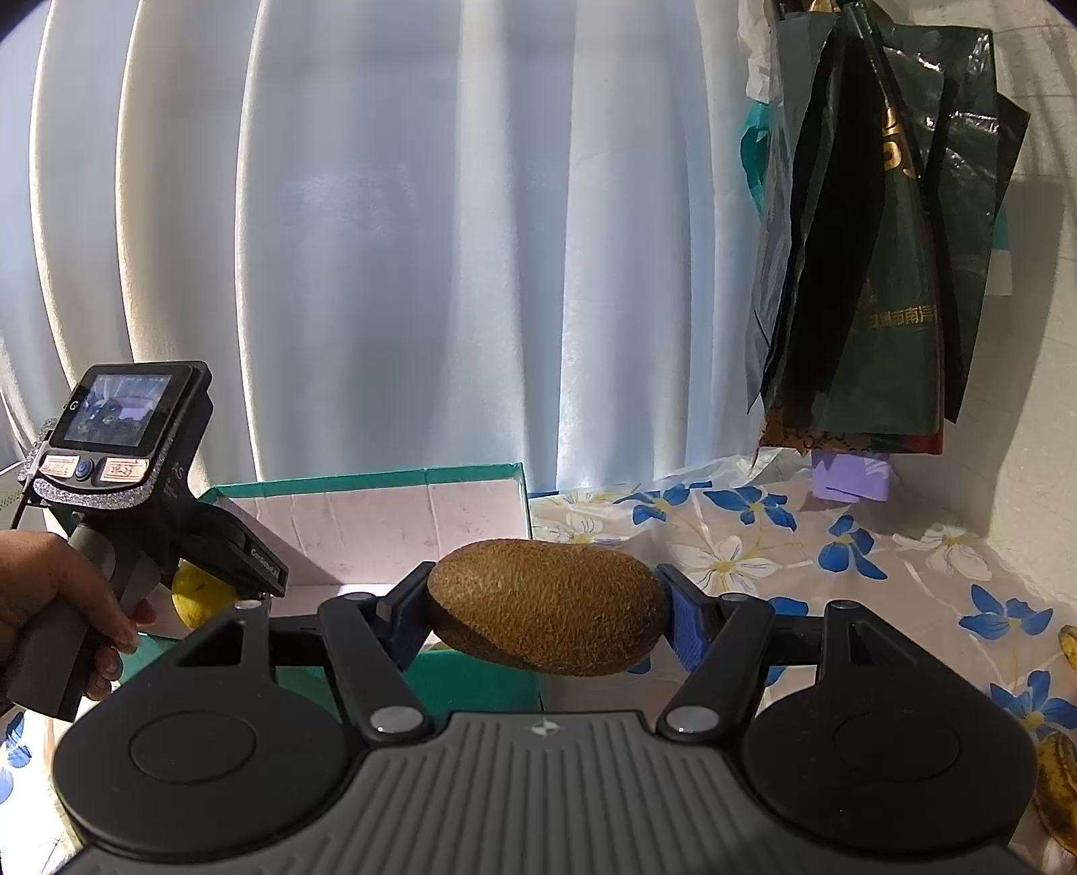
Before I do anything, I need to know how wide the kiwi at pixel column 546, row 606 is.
3.1 centimeters

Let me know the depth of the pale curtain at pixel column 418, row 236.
45.5 centimeters

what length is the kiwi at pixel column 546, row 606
5.6 centimeters

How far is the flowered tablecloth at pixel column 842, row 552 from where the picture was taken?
39.8 centimeters

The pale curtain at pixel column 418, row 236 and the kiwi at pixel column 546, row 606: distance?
44.5 centimeters

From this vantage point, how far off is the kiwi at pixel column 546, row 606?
10.8 centimeters

